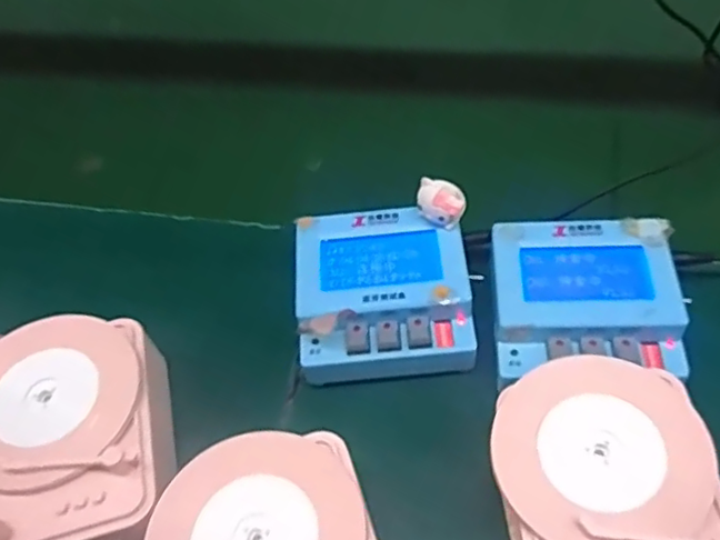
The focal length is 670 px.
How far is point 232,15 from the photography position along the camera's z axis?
33.62 inches

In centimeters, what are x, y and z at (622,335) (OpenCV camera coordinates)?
(14.4, 3.6, 36.1)

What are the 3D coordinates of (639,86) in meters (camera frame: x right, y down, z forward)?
(0.244, -0.160, 0.583)

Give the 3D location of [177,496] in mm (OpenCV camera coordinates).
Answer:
(-88, 109, 322)

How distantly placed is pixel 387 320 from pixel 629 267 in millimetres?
143

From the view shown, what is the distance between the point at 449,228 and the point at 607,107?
0.28 meters

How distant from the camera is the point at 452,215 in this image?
1.289 feet

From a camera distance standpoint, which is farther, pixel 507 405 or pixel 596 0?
pixel 596 0

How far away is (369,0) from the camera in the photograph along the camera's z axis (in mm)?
879

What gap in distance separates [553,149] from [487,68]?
0.10m

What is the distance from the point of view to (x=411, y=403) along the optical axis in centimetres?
39.6

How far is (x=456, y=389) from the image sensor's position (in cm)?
39.3

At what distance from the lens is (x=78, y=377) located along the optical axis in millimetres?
371

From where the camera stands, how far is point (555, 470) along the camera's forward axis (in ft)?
1.02

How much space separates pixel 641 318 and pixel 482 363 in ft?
0.30

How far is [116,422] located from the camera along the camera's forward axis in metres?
0.35

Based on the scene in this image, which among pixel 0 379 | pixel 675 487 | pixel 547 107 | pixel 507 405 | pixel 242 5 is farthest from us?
pixel 242 5

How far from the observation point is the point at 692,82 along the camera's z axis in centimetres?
56.1

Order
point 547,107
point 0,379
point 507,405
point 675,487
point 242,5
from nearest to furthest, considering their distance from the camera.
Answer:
point 675,487, point 507,405, point 0,379, point 547,107, point 242,5

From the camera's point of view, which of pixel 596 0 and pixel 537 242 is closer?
pixel 537 242

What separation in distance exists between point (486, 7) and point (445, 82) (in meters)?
0.31

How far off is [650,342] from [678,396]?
0.04 meters

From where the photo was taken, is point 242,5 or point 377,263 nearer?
point 377,263
